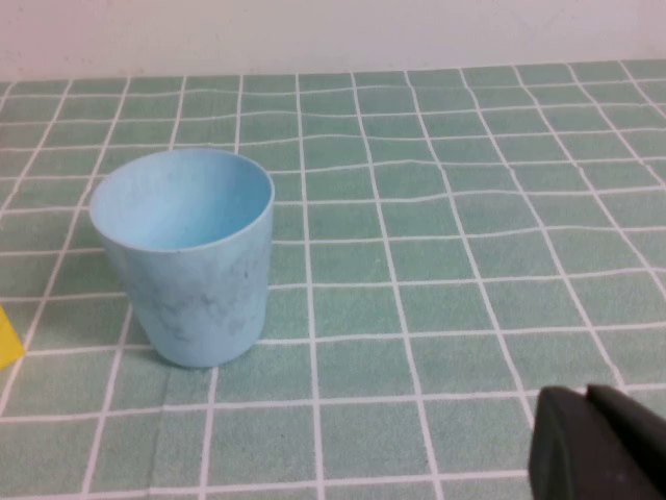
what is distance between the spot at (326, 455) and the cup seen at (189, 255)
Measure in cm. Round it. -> 11 cm.
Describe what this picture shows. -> A light blue cup stands on a green surface with a grid of pale lines, with part of a yellow object at the left edge and a dark gripper part in the lower right corner.
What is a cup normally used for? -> It is normally used for holding drinks.
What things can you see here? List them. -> Cup, yellow object, grid-patterned surface, dark gripper
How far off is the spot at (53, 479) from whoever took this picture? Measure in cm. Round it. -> 27 cm.
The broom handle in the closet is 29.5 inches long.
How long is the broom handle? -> 29.5 inches
